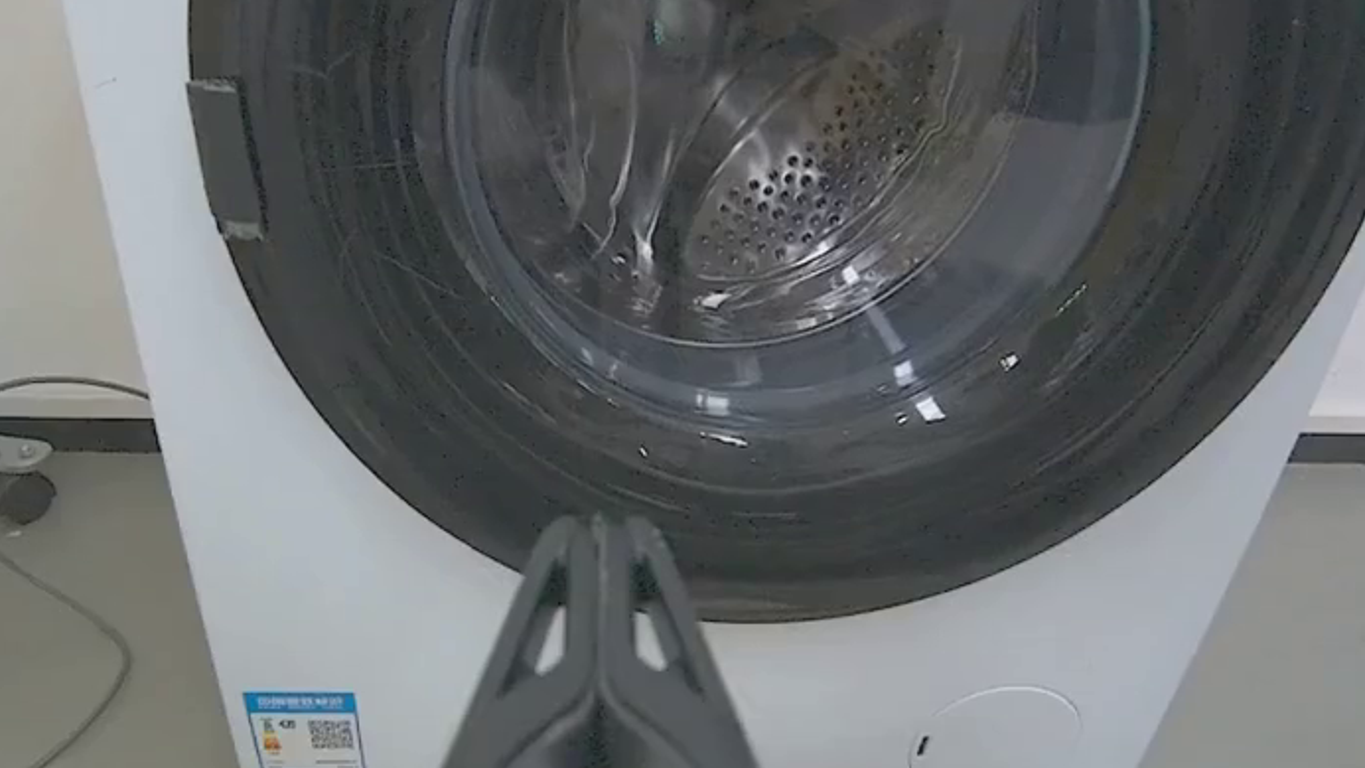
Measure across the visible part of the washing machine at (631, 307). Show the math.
Actual size ~ 61.3 cm
Opposite edges: (129, 307), (1350, 307)
Apparent size = 1350 - 129 = 1221 px
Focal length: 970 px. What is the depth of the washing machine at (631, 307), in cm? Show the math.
Depth = focal length * actual size / apparent size = 970 * 61.3 / 1221 = 48.7 cm
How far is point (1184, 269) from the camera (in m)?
0.44
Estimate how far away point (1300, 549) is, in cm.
101.9
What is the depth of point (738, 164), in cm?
49.4
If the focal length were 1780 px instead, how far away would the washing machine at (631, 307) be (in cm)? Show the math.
Depth = focal length * actual size / apparent size = 1780 * 61.3 / 1221 = 89.4 cm
